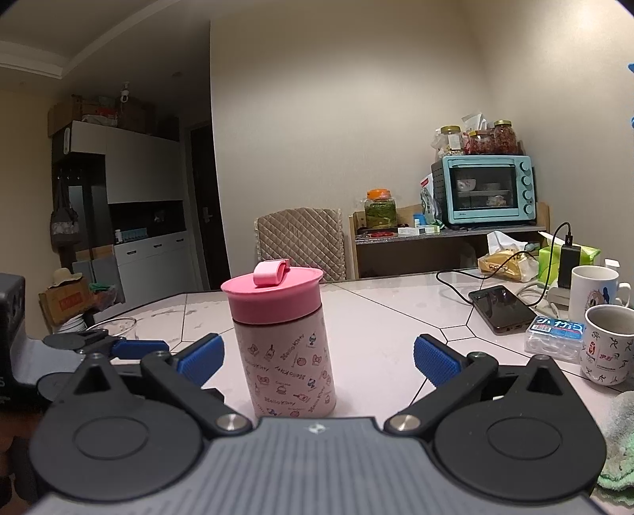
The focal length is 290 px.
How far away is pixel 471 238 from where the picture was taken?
1.148 m

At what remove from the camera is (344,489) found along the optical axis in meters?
0.036

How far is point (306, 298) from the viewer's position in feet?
0.777

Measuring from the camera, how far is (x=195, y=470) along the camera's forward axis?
38mm

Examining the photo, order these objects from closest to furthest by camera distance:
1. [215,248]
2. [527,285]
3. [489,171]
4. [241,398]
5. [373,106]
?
[241,398] → [527,285] → [489,171] → [373,106] → [215,248]

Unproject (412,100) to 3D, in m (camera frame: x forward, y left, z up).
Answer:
(1.284, -0.480, 0.855)

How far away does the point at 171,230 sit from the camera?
299.9cm

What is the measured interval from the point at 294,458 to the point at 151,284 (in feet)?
9.317

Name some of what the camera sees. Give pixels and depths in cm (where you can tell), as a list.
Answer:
- green cloth (618, 440)
- bottle (287, 357): 23.2 cm
- phone (501, 307): 39.9 cm

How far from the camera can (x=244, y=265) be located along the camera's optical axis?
5.345ft

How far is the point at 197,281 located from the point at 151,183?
1227mm

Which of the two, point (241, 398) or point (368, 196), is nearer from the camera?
point (241, 398)

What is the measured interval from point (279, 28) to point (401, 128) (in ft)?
3.121

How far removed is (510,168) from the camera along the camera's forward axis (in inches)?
40.00

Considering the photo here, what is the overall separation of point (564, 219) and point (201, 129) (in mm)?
3443

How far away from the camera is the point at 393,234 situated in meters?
1.168

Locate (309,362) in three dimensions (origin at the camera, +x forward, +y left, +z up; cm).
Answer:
(24.1, 0.8, -8.0)

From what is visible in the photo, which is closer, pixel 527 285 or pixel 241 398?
pixel 241 398
